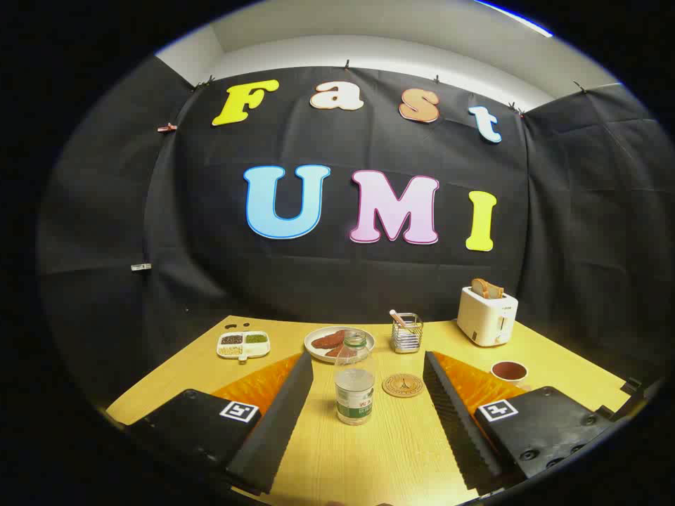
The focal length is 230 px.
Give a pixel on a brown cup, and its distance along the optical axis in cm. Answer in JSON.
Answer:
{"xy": [509, 370], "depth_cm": 28.2}

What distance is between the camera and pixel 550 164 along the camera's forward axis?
75.4 cm

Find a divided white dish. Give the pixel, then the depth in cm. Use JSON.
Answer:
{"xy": [242, 345], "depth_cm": 55.3}

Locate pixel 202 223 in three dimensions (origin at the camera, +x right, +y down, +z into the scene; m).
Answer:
(-0.536, -0.134, 0.786)

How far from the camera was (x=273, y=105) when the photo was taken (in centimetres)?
77.5

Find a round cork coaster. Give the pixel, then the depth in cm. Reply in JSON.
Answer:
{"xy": [403, 385], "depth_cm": 39.6}

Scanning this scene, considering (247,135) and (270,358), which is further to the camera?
(247,135)

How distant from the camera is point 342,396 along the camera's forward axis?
0.887 feet

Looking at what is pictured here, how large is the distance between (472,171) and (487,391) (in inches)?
42.08

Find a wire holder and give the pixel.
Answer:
(406,332)

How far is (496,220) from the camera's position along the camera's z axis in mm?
871

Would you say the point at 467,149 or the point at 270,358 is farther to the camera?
the point at 467,149

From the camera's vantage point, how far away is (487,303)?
514 mm

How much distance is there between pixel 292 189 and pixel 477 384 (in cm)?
81.8

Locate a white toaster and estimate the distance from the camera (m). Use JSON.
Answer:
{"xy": [487, 316], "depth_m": 0.508}

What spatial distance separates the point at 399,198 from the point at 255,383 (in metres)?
0.828

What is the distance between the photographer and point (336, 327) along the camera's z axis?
70.2 centimetres

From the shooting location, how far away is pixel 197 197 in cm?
77.6

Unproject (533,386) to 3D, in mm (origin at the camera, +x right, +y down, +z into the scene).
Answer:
(405, 331, 269)

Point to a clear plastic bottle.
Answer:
(354, 379)

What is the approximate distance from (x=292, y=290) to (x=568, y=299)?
1279 millimetres

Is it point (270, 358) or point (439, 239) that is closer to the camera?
point (270, 358)

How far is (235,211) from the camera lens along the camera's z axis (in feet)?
2.569
